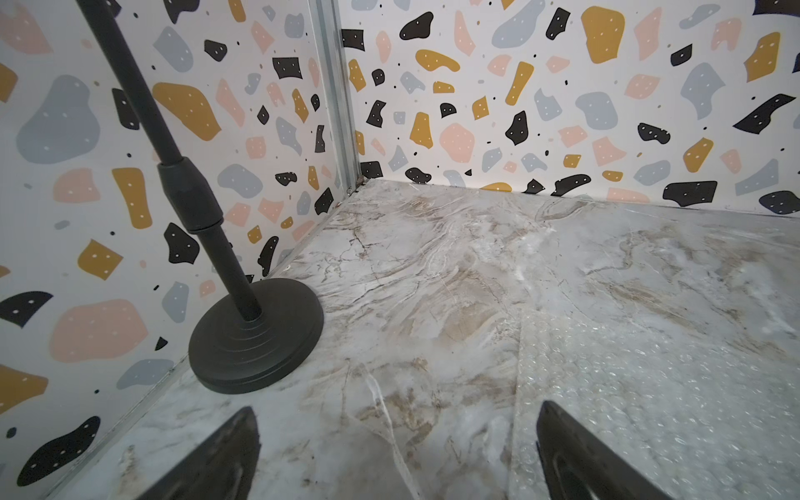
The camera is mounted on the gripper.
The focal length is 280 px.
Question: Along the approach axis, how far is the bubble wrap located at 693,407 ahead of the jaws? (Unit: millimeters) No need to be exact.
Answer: 64 millimetres

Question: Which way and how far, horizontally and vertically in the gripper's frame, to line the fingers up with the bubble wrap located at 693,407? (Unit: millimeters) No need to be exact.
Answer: 201 millimetres to the right, 80 millimetres down

